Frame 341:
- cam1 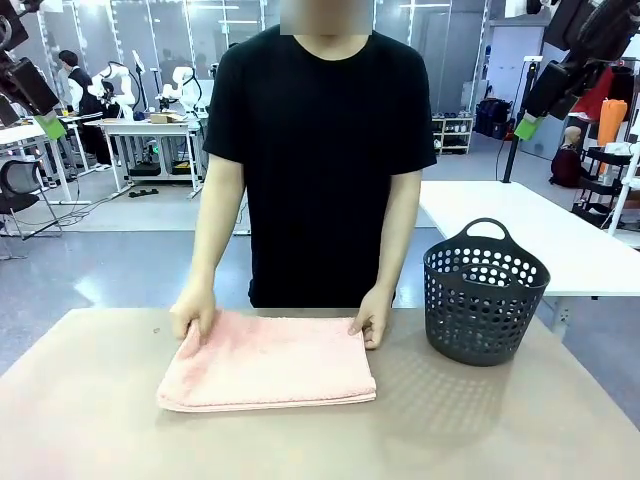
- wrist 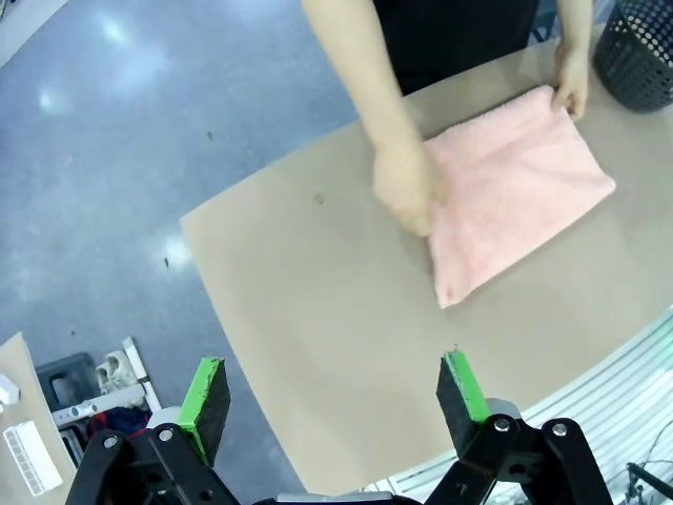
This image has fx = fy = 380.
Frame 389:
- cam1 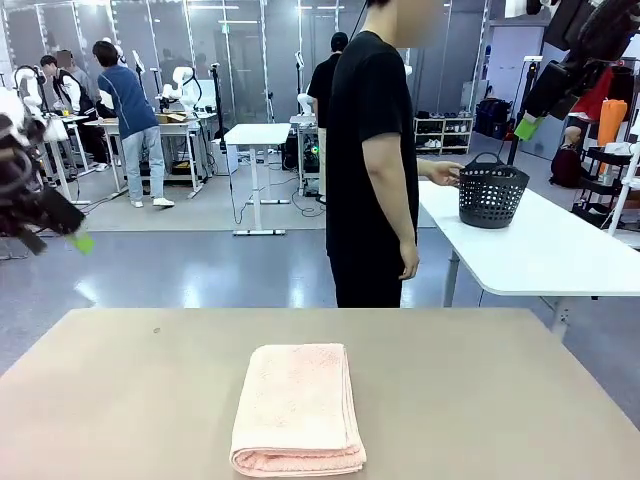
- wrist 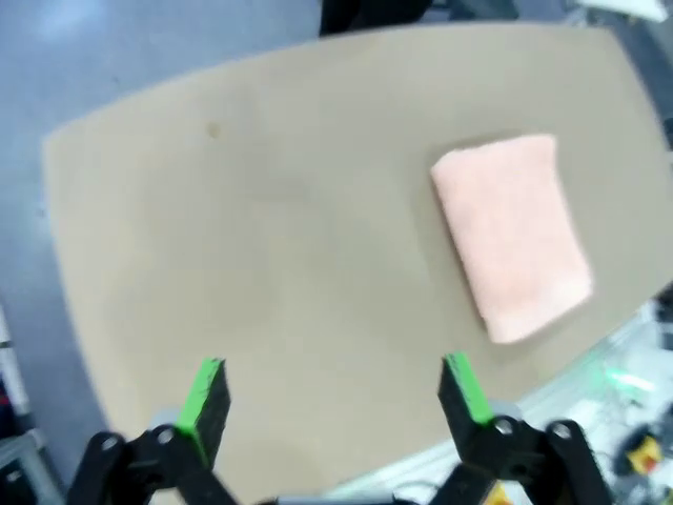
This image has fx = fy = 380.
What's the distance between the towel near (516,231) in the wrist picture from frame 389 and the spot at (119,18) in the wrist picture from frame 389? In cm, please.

185.1

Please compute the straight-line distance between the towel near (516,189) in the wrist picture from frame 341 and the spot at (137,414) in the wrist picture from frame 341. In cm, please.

178.5

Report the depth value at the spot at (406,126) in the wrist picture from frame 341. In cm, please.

47.4

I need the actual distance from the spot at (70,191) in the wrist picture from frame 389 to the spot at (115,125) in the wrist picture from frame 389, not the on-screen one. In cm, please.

11.3

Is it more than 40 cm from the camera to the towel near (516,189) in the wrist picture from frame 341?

Yes

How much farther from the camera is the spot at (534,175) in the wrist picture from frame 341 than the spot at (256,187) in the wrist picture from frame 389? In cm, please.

11.8

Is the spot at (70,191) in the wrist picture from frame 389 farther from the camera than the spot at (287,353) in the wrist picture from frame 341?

No

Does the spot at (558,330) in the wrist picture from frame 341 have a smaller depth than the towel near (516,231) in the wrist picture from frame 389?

No

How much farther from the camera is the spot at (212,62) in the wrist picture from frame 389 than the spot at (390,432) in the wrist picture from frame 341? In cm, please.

75.7

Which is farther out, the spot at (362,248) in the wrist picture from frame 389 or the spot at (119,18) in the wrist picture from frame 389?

spot at (119,18) in the wrist picture from frame 389

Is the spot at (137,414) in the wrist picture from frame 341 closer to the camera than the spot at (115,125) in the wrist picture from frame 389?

No

